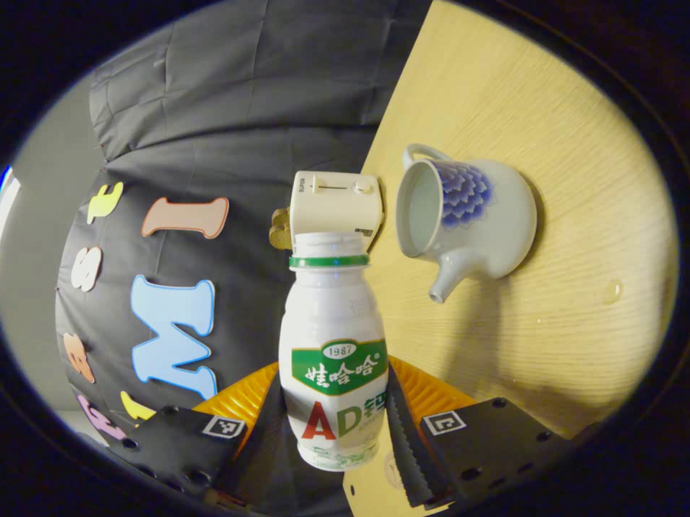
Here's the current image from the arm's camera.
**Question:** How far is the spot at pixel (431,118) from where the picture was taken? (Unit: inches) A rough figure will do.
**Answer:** 9 inches

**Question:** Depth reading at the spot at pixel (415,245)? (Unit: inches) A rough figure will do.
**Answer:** 6 inches

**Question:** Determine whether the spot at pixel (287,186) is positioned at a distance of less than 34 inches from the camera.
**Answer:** yep

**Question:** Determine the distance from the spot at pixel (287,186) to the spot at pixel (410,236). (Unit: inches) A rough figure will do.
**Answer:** 24 inches

